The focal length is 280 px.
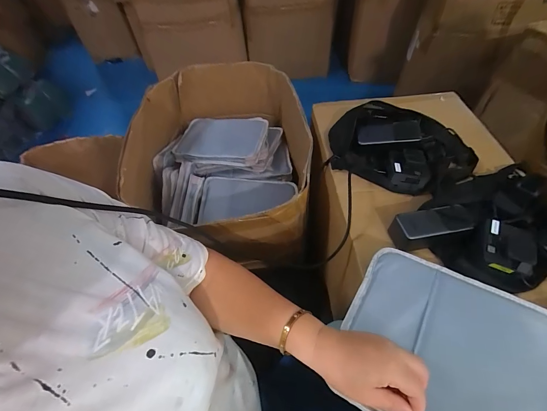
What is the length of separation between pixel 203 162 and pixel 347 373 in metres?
0.791

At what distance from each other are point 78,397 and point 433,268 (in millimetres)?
439

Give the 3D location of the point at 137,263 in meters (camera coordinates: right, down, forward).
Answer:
(-0.125, 0.054, 0.262)

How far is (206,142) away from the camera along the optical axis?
102.8cm

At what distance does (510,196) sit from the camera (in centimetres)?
52.9

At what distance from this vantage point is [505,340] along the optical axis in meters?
0.357

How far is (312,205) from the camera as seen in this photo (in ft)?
2.661

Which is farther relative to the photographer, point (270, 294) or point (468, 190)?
point (468, 190)

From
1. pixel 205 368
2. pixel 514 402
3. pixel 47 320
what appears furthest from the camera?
pixel 514 402

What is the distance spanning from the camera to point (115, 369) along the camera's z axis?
0.684 feet

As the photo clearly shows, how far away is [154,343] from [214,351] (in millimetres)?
66

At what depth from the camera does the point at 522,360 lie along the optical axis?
342 mm

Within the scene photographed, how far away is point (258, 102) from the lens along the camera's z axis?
1088 mm

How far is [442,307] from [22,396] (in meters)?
0.441

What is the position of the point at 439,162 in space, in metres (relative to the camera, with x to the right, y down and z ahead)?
(0.351, -0.090, 0.602)

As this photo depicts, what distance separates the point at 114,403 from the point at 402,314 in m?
0.345

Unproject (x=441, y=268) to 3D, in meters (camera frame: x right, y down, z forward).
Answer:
(0.250, 0.094, 0.423)

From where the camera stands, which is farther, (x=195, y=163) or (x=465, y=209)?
(x=195, y=163)

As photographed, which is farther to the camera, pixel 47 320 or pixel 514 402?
pixel 514 402

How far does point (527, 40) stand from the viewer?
1.007 meters

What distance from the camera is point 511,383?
0.330m

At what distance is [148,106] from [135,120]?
0.274 meters

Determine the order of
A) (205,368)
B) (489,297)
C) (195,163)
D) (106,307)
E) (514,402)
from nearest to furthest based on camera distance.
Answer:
1. (106,307)
2. (205,368)
3. (514,402)
4. (489,297)
5. (195,163)
